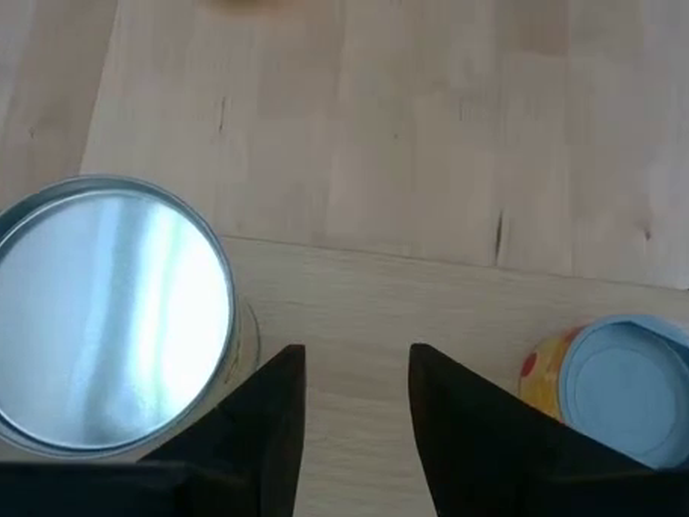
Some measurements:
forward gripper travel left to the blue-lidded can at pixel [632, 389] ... 0.067 metres
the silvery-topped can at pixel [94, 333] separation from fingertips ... 0.062 metres
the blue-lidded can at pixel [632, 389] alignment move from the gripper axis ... Right: 0.116 metres, down: 0.051 metres
